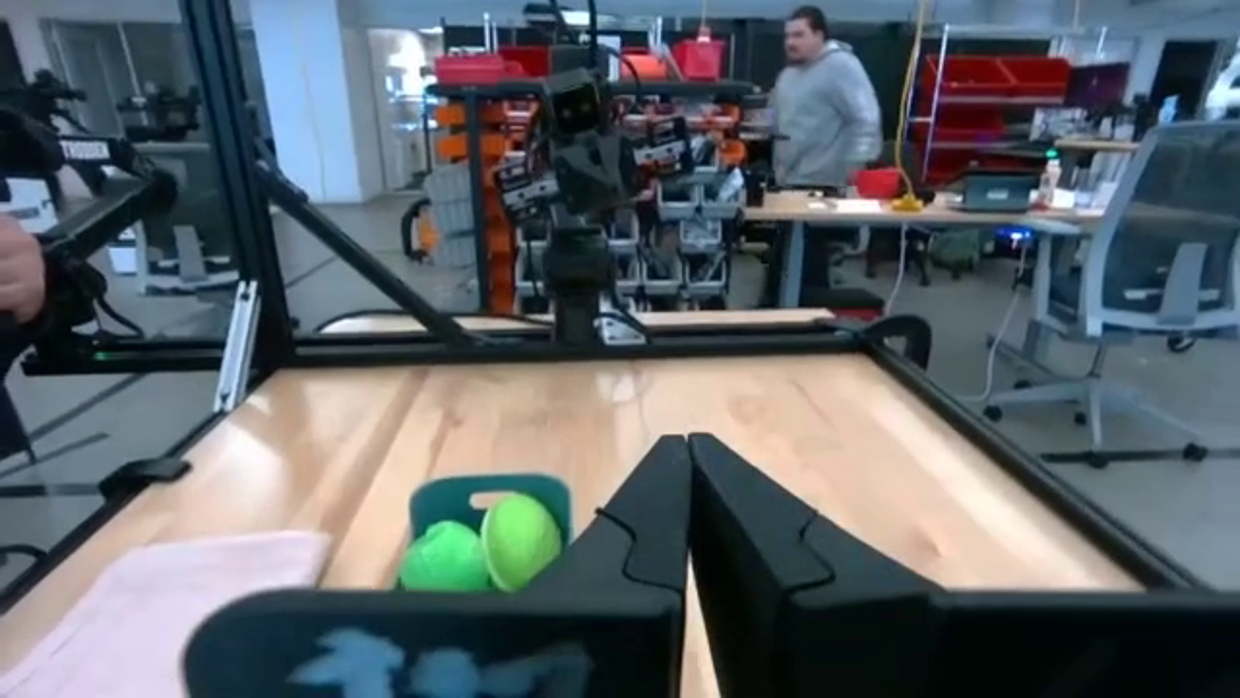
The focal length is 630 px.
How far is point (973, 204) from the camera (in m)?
2.281
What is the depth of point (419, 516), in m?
0.388
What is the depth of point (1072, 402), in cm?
236.9
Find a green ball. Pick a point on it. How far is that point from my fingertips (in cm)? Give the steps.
Where the fingertips would meet: at (682, 457), depth ≈ 10.9 cm
Green ball: at (446, 561), depth ≈ 34.2 cm
Forward = object depth − fingertip depth = 34.2 − 10.9 = 23.3 cm
Right of the fingertips ≈ -10.7 cm
Down from the fingertips ≈ 9.7 cm
Straight-line distance = √(forward² + right² + down²) = √(23.3² + (-10.7)² + 9.7²) = 27.4 cm
